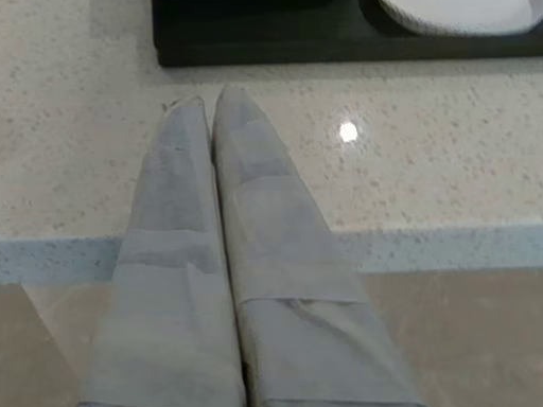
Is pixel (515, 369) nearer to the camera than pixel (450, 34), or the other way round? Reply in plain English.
Pixel (450, 34) is nearer.
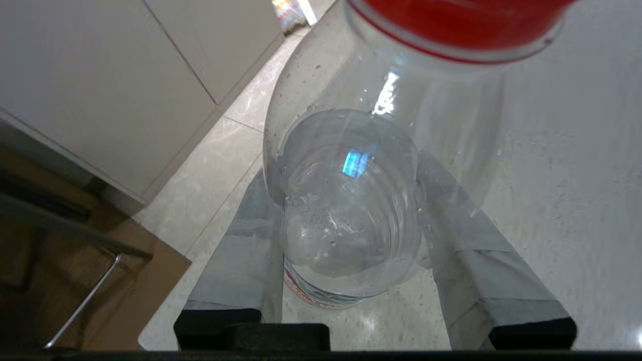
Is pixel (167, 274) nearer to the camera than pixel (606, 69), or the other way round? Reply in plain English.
Pixel (606, 69) is nearer.
